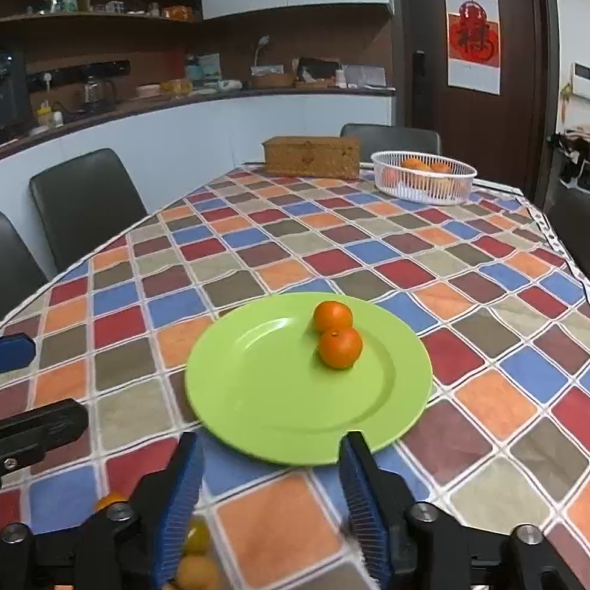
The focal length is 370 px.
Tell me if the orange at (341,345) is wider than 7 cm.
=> no
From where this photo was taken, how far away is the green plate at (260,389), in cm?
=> about 32.9 cm
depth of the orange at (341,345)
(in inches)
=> about 12.8 in
